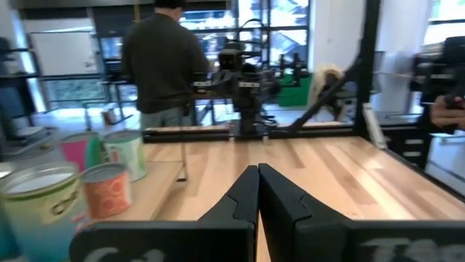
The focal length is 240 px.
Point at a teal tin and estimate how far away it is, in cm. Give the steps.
Position in the image: (123, 141)
Endpoints: (110, 159), (143, 153)
Size in the image = √((143 − 110)² + (159 − 153)²) = 34 px
Real size ≈ 5.8 cm
Distance from the camera = focal length × real size / size in the image = 240 × 5.8 / 34 = 40.9 cm
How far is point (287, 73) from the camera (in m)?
2.18
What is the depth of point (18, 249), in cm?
26.2
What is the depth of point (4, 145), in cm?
276.9
